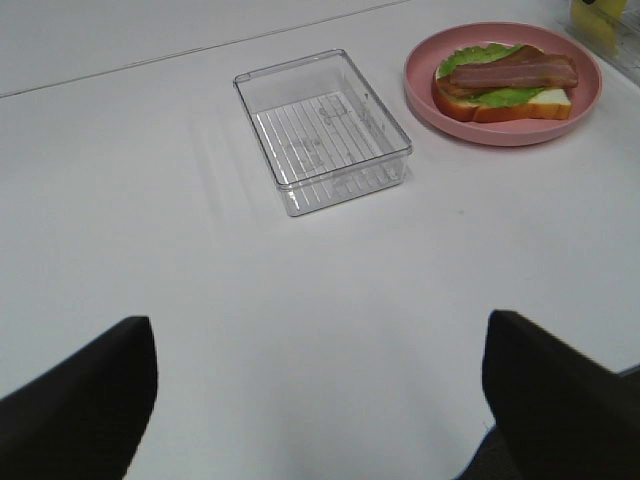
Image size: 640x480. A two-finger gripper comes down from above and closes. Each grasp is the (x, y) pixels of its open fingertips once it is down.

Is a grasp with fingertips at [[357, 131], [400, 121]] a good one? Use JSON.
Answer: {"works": true}

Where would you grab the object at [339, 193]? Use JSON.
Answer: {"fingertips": [[344, 111], [385, 99]]}

